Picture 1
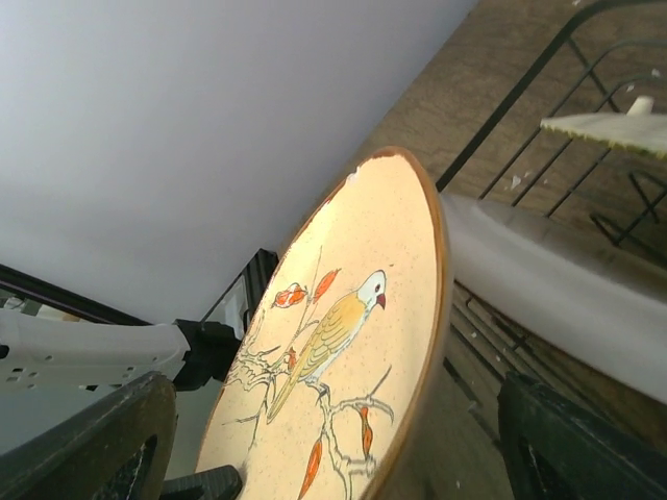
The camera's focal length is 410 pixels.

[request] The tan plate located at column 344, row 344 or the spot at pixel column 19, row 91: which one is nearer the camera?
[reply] Closer: the tan plate located at column 344, row 344
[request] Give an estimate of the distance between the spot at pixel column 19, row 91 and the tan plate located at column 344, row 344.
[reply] ~72.7 centimetres
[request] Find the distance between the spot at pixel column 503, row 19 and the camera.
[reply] Close to 56.9 centimetres.
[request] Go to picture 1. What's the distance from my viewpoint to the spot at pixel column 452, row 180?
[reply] I'd estimate 48.6 centimetres.
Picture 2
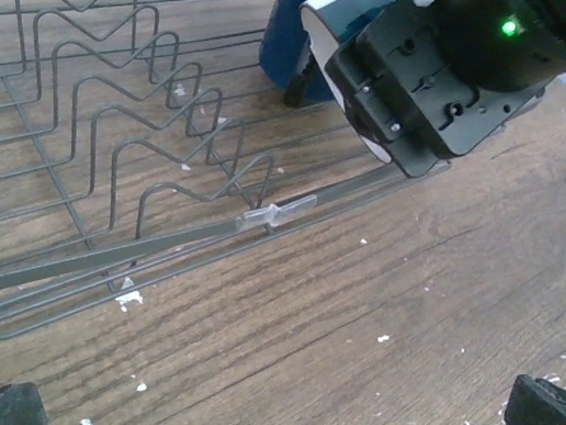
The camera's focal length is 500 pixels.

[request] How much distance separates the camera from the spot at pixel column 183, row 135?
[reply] 39.1 centimetres, roughly.
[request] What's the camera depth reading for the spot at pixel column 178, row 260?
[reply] 32.2 centimetres, roughly.
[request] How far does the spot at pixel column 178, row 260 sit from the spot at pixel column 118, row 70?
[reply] Around 18.8 centimetres.
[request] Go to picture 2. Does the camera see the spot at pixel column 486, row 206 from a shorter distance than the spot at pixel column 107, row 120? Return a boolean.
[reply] False
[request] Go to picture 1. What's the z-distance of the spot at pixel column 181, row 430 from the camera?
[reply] Estimated at 71.8 centimetres.
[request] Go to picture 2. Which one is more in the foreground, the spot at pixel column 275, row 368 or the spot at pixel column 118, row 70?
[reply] The spot at pixel column 275, row 368 is closer.
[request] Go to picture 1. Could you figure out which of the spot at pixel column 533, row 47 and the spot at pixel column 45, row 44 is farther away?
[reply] I think the spot at pixel column 45, row 44.
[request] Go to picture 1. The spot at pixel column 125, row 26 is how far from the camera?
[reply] That's 60.9 centimetres.
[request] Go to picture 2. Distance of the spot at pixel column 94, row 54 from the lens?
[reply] Roughly 41.4 centimetres.
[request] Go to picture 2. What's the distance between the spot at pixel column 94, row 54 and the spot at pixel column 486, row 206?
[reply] Close to 36.4 centimetres.
